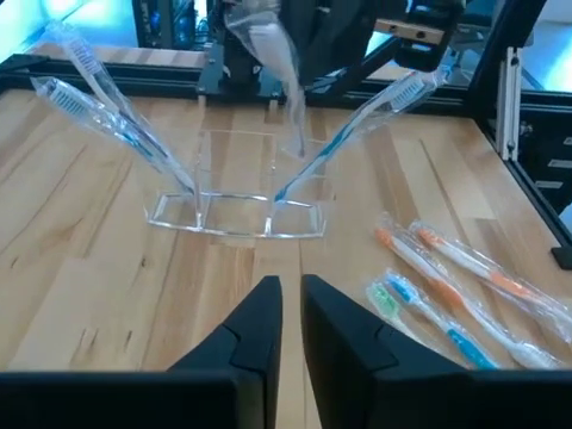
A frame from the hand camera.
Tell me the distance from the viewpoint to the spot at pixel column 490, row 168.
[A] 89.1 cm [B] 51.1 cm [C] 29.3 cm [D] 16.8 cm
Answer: B
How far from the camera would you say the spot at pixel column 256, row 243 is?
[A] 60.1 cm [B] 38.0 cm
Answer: B
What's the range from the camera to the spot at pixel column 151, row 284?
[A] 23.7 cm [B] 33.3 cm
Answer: B
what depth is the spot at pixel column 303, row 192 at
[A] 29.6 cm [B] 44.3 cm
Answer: B
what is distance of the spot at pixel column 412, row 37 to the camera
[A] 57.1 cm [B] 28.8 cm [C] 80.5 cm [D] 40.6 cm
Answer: B
